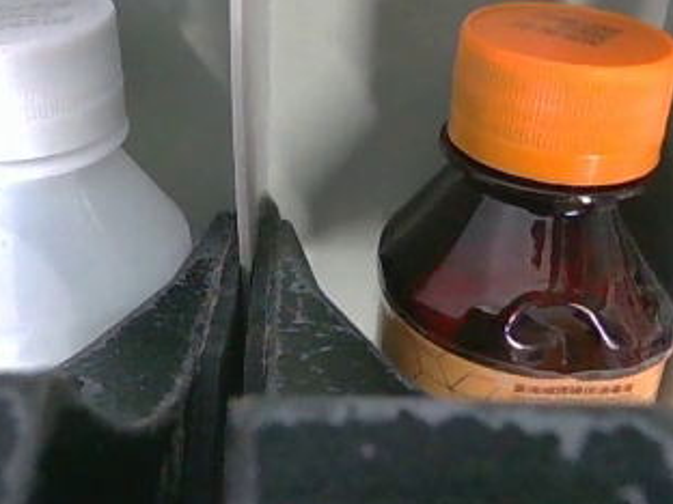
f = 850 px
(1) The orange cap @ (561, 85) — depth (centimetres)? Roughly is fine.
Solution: 10 cm
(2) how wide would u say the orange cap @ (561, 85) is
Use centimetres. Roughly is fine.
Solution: 3 cm
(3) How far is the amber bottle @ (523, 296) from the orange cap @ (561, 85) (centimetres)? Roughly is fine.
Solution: 3 cm
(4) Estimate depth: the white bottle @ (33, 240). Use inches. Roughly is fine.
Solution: 4 in
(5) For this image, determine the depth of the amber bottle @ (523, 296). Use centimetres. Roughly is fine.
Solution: 11 cm
